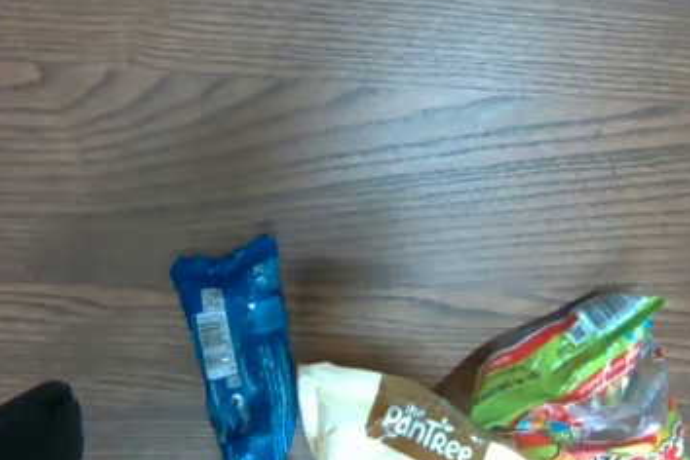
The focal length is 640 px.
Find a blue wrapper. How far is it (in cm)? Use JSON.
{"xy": [227, 285], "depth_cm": 34.7}
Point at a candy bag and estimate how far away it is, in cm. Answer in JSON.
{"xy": [572, 388], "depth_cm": 36.5}
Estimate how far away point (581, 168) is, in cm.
39.2
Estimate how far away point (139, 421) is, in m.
0.369
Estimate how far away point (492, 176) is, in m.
0.385
